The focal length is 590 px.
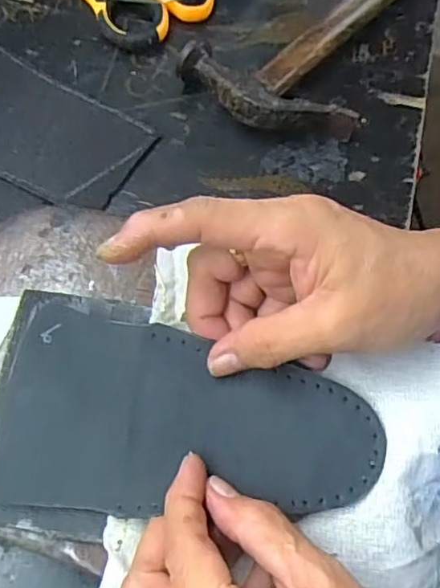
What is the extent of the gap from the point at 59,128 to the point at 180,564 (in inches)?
10.72

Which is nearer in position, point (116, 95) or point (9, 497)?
point (9, 497)

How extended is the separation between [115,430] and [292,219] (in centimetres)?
12.1

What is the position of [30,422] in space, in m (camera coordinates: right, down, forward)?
(-0.086, 0.059, 0.262)

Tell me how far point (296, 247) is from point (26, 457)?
0.148 m

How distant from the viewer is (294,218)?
24.1 centimetres

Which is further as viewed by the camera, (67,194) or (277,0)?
(277,0)

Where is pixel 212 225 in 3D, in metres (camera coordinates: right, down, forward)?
(-0.003, -0.028, 0.240)

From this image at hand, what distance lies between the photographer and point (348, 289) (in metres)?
0.241

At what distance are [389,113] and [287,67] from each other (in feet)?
0.239

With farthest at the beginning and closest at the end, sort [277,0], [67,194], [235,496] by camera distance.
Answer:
1. [277,0]
2. [67,194]
3. [235,496]

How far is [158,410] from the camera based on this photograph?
26.7 cm

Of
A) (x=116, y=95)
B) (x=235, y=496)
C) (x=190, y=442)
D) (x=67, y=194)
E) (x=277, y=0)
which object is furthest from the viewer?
(x=277, y=0)

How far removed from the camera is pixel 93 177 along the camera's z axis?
354 millimetres

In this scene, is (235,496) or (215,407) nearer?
(235,496)

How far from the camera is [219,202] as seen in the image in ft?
0.793

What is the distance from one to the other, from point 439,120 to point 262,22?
1.058 metres

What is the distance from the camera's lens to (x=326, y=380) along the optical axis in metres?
0.269

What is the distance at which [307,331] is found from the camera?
0.246 meters

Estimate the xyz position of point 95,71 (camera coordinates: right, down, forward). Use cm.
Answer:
(-8.4, -15.0, 40.3)

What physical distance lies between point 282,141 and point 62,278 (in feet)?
0.541

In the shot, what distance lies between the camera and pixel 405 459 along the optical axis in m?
0.253

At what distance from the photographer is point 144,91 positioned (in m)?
0.394
